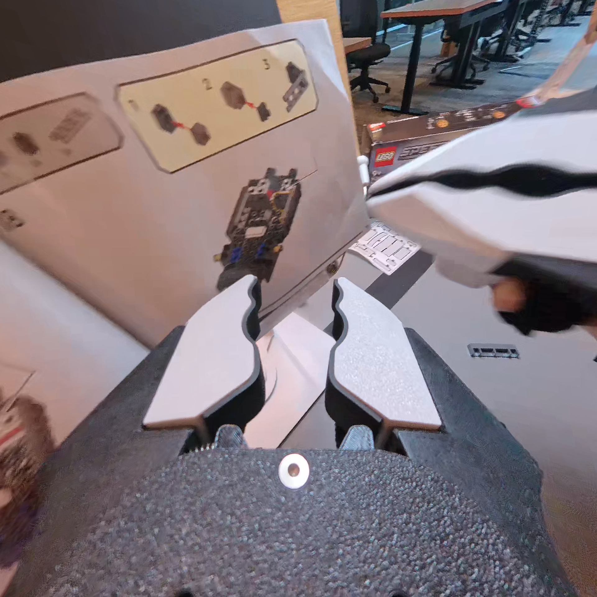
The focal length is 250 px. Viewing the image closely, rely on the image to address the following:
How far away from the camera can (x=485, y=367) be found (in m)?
0.285

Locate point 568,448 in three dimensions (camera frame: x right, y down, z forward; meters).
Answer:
(0.248, 0.138, 0.231)

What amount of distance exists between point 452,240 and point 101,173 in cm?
13.3

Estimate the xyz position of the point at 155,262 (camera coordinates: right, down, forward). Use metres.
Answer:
(-0.063, -0.016, 0.111)

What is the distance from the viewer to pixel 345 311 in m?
0.099

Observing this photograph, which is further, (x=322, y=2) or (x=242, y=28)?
(x=322, y=2)

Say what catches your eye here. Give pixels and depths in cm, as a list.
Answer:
- open building-instruction booklet [161,226]: 10.8 cm
- white sticker sheet [384,247]: 42.3 cm
- black toy box [452,129]: 35.8 cm

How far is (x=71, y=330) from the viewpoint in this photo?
0.093 metres

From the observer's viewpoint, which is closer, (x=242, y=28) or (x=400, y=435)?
(x=400, y=435)

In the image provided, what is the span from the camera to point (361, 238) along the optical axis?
1.437ft

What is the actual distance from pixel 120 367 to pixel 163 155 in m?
0.089

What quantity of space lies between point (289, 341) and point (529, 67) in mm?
5149

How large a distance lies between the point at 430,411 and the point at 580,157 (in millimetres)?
104

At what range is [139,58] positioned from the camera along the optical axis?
9.3 centimetres

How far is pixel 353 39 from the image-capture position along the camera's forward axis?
156.6 cm

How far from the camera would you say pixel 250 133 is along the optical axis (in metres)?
0.119

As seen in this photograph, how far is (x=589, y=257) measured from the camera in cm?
7.8

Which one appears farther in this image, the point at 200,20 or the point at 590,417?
the point at 590,417
